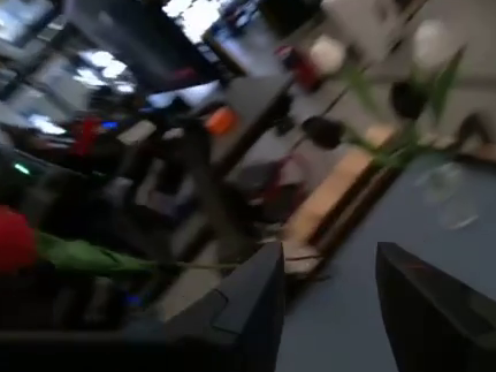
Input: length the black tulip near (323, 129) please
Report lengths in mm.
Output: 43 mm.
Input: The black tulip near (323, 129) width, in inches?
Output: 1.1 in.
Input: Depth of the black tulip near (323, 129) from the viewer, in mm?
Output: 393 mm.
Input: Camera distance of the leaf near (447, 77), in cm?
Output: 39.8 cm.
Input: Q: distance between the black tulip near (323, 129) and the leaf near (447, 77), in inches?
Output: 5.6 in.
